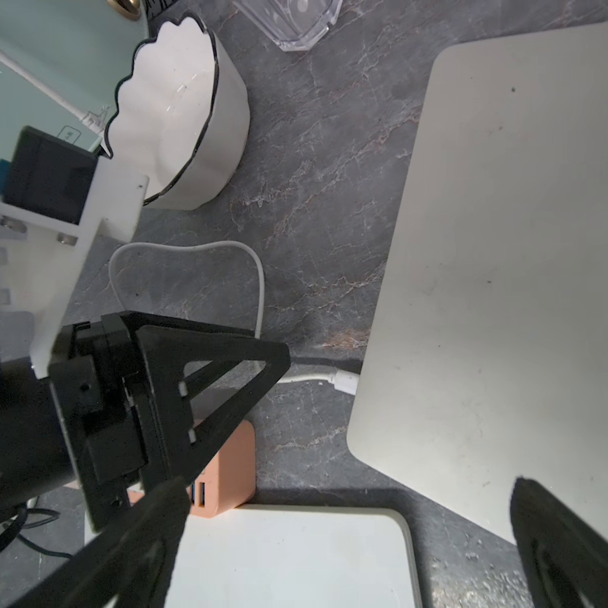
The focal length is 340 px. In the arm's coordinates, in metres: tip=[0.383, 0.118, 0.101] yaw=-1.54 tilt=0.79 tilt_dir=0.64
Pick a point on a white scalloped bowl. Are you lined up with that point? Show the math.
White scalloped bowl: at (179, 125)
Going straight down, the gripper lands at: (434, 441)
Error right in the image ≈ -0.224 m
Error up in the image ≈ 0.229 m
Image right, in the arm's axes = (cos(yaw), sin(yaw)) = (cos(-1.54), sin(-1.54)) = (0.031, -1.000)
Image up, in the arm's axes = (-sin(yaw), cos(yaw)) = (1.000, 0.031)
Move = error right * image right + error up * image up = -0.224 * (0.031, -1.000) + 0.229 * (1.000, 0.031) = (0.222, 0.231) m
Target = tip + move = (0.383, 0.118) + (0.222, 0.231) = (0.605, 0.349) m
Length of the move = sqrt(0.222^2 + 0.231^2) = 0.320 m
Lined up (within 0.02 m)? 0.320 >= 0.02, so no
